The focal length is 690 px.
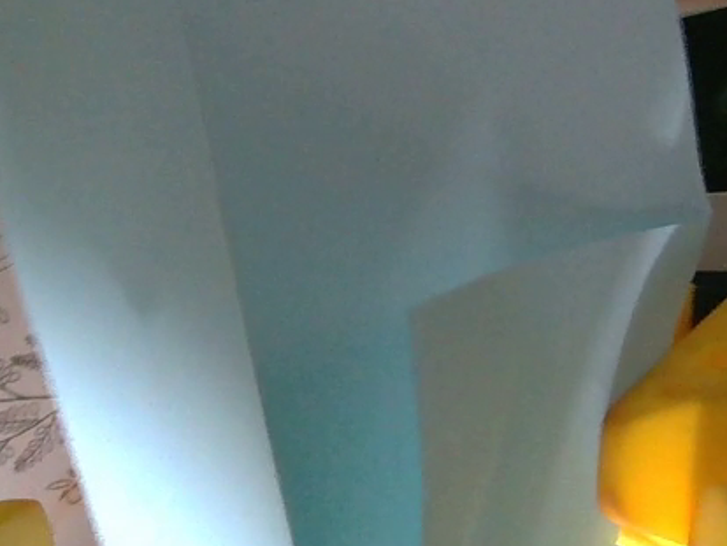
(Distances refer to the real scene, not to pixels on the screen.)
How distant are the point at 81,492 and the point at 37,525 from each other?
0.358 ft

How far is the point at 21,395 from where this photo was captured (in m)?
0.173

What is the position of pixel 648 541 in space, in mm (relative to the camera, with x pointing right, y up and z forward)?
(42, -40, 100)

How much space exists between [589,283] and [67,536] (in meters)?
0.161

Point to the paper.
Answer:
(318, 204)

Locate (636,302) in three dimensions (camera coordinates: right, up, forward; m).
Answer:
(0.040, -0.004, 0.101)

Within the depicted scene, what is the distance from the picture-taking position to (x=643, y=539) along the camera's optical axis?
10.0 cm

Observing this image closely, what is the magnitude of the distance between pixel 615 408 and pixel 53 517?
153 millimetres

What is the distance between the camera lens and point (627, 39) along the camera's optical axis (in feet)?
0.326

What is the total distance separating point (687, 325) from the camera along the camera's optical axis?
0.441 feet

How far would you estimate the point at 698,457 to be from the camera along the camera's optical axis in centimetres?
9.5

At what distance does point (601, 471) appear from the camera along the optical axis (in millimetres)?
96

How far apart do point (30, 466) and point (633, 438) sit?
0.493ft

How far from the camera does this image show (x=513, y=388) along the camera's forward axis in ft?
0.269

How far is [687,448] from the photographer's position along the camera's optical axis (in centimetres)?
9.4
